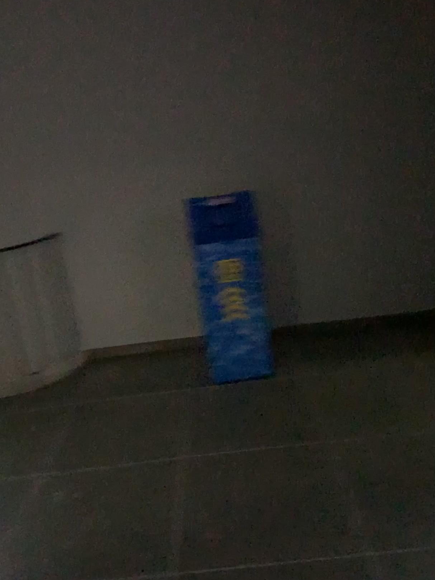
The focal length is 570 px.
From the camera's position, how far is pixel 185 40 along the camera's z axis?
3496 millimetres

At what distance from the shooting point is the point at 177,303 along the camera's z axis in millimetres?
3957

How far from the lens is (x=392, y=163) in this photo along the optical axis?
3.71 m

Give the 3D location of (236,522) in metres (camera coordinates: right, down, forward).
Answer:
(0.07, 0.87, 2.14)

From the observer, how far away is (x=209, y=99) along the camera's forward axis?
3.59m

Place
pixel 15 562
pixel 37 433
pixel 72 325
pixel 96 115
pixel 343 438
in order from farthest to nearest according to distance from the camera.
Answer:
1. pixel 72 325
2. pixel 96 115
3. pixel 37 433
4. pixel 343 438
5. pixel 15 562

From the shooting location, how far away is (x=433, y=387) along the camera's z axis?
9.86 feet

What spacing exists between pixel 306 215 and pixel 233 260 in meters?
0.86

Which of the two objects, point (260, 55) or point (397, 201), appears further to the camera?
point (397, 201)

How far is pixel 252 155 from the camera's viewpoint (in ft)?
12.1

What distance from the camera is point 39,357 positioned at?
13.2 feet

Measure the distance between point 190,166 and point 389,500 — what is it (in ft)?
7.75

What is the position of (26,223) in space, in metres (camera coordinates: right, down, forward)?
(-1.26, -0.44, 3.78)

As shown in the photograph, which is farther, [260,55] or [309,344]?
[309,344]

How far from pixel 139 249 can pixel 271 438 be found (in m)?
1.69

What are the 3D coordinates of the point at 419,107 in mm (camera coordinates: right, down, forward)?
(1256, -1136, 3622)

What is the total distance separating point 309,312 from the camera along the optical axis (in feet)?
13.1

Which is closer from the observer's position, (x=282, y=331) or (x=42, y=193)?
(x=42, y=193)

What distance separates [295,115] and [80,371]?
7.10 ft

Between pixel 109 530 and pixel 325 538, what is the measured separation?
813 mm

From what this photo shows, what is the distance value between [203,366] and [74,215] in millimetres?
1316

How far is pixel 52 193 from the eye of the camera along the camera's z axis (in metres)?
3.73

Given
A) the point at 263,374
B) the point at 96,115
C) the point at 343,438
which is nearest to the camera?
the point at 343,438
